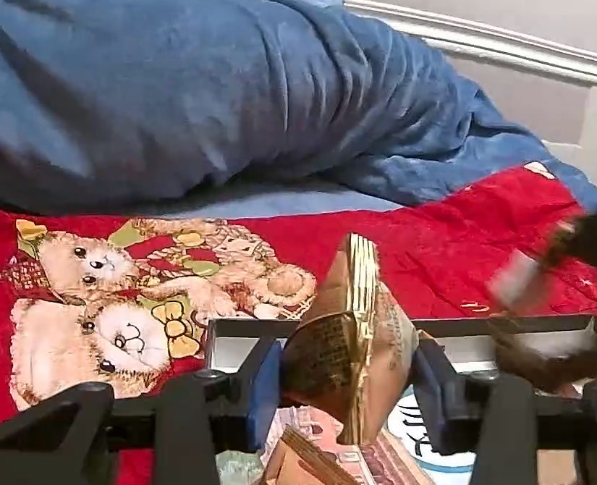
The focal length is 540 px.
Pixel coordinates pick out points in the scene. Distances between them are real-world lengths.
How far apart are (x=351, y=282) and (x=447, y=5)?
124.8 centimetres

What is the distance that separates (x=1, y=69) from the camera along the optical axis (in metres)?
0.51

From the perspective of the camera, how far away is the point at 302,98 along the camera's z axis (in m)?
0.72

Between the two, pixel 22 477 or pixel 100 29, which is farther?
pixel 100 29

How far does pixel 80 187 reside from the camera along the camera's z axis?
602 mm

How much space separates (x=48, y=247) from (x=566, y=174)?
76.4 cm

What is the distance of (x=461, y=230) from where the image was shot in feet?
2.31

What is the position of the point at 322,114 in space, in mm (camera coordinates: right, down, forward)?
(33, -183, 758)

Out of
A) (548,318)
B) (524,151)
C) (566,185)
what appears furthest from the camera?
(524,151)

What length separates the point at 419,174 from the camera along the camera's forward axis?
85.1 centimetres

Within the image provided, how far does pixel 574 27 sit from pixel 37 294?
1.40 m

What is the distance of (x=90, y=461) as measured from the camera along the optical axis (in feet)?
0.24

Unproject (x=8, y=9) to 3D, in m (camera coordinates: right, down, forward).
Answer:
(-0.340, -0.261, 0.514)

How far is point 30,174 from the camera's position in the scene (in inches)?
21.88

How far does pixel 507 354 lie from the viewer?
7.44 inches

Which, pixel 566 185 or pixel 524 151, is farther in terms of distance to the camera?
pixel 524 151

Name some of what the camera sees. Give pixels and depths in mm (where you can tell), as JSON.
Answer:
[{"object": "rumpled blue duvet", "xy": [100, 86], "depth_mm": 565}, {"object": "white bed rail", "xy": [498, 43], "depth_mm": 1218}, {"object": "black-rimmed tray", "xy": [237, 339]}]

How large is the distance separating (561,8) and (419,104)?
0.72 m
